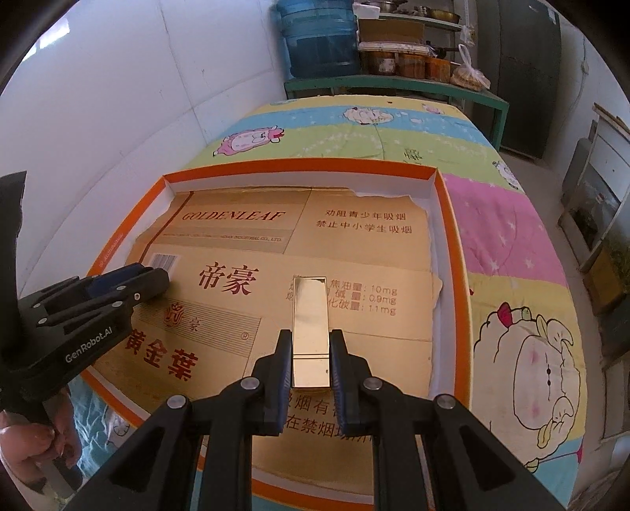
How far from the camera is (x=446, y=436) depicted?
50 mm

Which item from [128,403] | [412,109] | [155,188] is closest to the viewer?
[128,403]

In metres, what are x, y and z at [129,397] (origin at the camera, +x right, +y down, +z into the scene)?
(-0.133, 0.089, 0.120)

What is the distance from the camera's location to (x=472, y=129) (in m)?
0.305

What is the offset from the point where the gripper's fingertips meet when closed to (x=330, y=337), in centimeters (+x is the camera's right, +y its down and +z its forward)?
(0.7, -0.6, -1.5)

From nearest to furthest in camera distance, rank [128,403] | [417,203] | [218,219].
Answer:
1. [128,403]
2. [417,203]
3. [218,219]

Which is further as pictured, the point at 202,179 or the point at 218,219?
the point at 202,179

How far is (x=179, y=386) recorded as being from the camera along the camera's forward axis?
0.411 feet

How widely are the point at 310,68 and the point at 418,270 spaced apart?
0.868m

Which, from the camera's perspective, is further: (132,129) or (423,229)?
(132,129)

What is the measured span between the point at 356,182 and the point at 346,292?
0.109 metres

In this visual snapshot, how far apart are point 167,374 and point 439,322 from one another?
176 mm

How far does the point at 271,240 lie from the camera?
182mm

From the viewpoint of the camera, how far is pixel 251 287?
0.158 meters

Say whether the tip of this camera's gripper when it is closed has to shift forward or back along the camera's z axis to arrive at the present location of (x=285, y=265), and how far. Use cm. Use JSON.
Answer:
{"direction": "forward", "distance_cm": 3.6}

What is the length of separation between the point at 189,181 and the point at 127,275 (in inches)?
5.42

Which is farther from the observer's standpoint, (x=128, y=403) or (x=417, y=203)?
(x=417, y=203)

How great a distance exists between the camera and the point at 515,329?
0.117 meters

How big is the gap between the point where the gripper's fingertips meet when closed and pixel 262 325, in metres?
0.035

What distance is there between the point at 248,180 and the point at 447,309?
21.0cm

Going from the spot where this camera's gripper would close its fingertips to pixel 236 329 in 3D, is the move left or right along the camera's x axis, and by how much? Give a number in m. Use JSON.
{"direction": "left", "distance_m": 0.049}

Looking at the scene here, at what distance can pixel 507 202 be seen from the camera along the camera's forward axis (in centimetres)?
18.5

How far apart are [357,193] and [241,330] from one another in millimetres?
151

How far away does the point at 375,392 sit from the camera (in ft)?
0.240

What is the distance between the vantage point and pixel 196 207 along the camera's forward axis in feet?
0.762

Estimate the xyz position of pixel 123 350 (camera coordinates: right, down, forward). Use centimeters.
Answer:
(-15.2, 6.1, 14.3)

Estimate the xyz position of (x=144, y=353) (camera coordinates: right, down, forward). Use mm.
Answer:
(-124, 59, 140)
